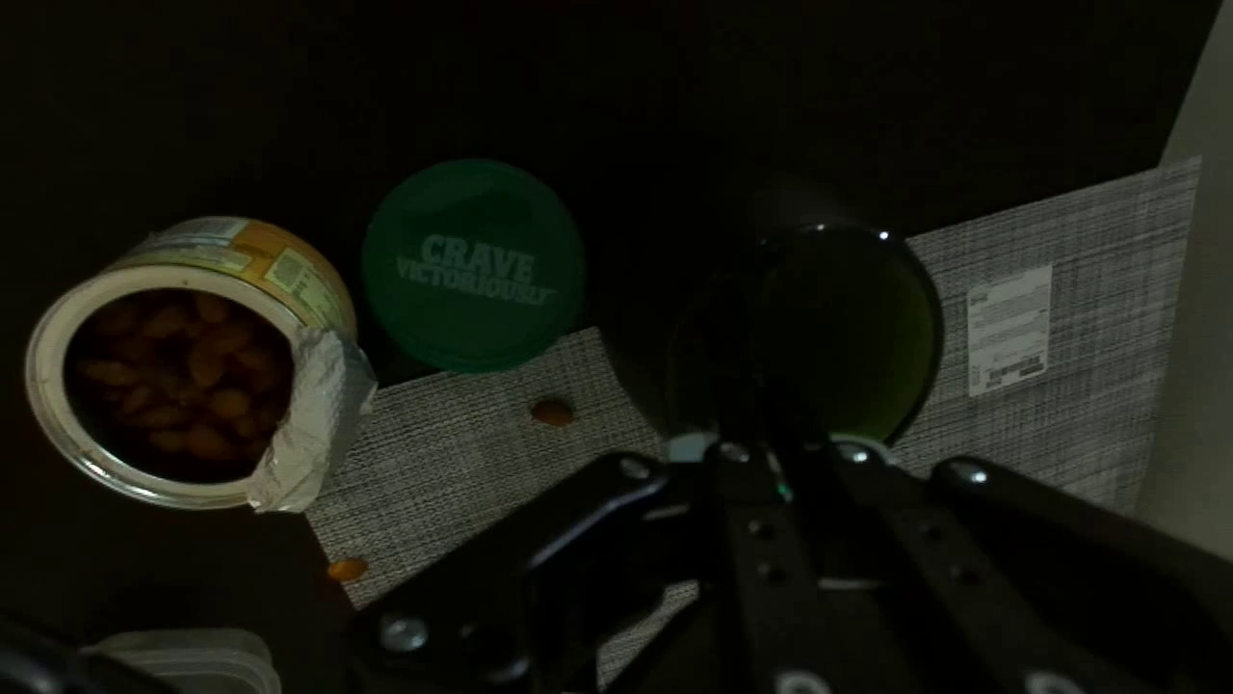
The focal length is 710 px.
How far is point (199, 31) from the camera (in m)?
0.23
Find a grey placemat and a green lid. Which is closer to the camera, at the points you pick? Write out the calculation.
Grey placemat: pixel (1079, 289), depth ~ 34.9 cm
Green lid: pixel (472, 265), depth ~ 27.6 cm
Comparison: 27.6 < 34.9
Answer: green lid
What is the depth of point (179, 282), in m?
0.21
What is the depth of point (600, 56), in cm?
26.0
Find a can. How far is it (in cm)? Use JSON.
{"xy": [177, 386], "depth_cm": 24.0}
